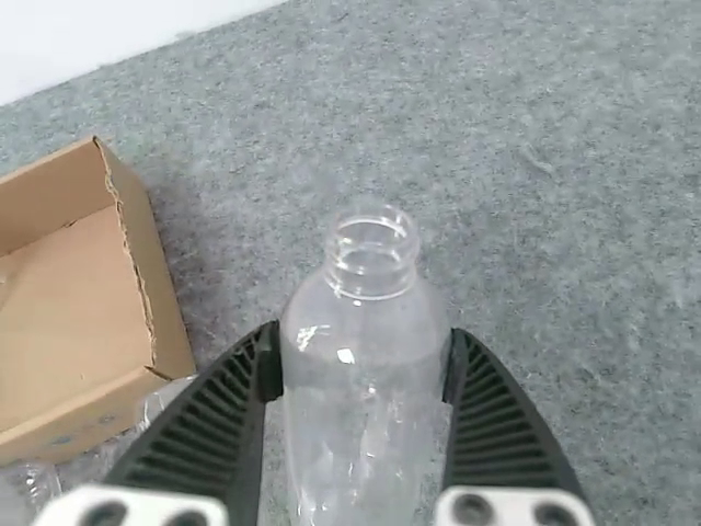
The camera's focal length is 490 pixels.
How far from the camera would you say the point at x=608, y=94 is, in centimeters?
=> about 29.2 cm
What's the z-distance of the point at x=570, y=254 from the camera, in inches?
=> about 10.1 in
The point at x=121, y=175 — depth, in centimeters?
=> about 29.5 cm
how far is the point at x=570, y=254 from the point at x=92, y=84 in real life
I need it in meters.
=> about 0.373 m
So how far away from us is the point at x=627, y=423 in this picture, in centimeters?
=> about 22.1 cm
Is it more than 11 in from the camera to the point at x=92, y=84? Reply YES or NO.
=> YES
